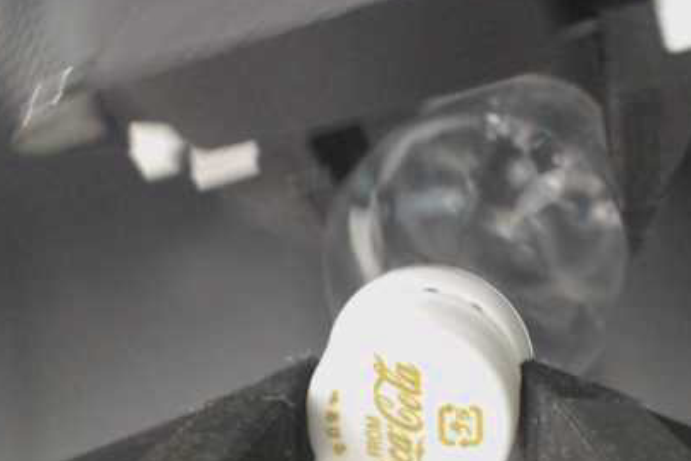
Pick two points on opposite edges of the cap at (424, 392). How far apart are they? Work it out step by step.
True size ≈ 2.9 cm
Edge pixels: (313, 372), (518, 410)
Apparent size = √((518 − 313)² + (410 − 372)²) = 208 px
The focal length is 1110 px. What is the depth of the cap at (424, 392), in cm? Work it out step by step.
Depth = focal length × true size ÷ apparent size = 1110 × 2.9 ÷ 208 = 15.5 cm
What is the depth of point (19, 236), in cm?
38.1
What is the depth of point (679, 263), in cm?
33.4
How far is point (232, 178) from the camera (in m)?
0.25
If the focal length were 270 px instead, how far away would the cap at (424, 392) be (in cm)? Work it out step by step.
Depth = focal length × true size ÷ apparent size = 270 × 2.9 ÷ 208 = 3.8 cm
